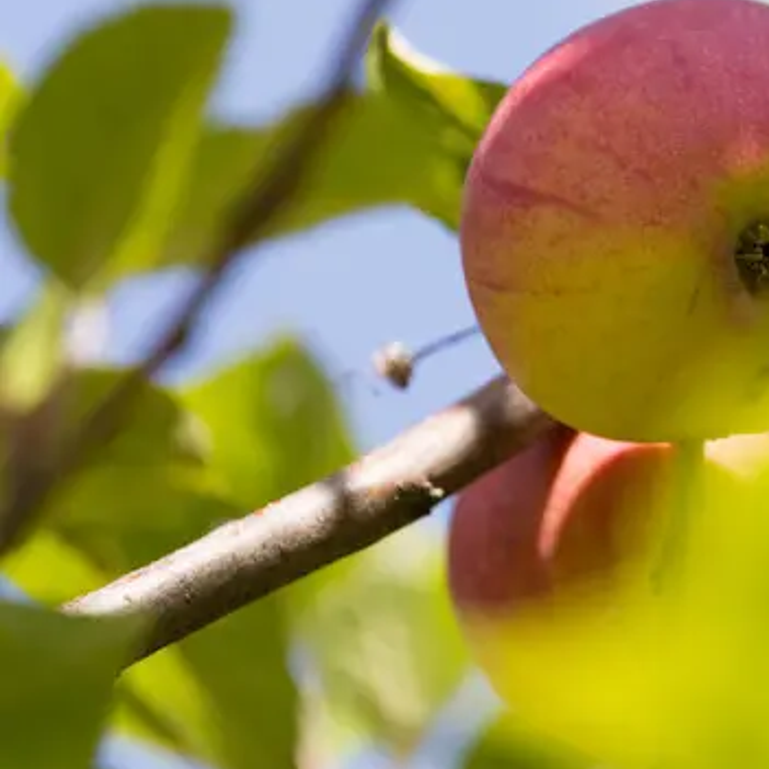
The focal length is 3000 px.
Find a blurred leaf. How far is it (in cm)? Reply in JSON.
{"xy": [323, 196], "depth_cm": 56.9}
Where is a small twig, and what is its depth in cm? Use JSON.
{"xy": [323, 520], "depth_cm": 39.9}
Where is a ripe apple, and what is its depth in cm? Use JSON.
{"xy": [671, 217], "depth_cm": 41.0}
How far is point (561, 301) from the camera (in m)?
0.411
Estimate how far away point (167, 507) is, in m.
0.512
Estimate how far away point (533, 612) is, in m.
0.476
